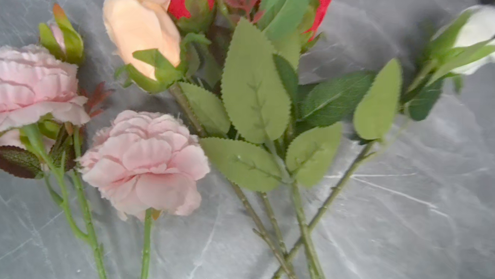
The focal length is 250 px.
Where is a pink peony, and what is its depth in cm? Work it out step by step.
Pixel: (144, 163)
Endpoints: (109, 127), (193, 210)
Span in the image = sqrt((193 - 109)**2 + (210 - 127)**2) = 118 px
Real span ~ 6.8 cm
Distance from the camera = focal length * real span / span in the image = 250 * 6.8 / 118 = 14.4 cm
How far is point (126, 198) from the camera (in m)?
0.141
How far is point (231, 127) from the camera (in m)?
0.170
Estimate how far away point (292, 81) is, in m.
0.164
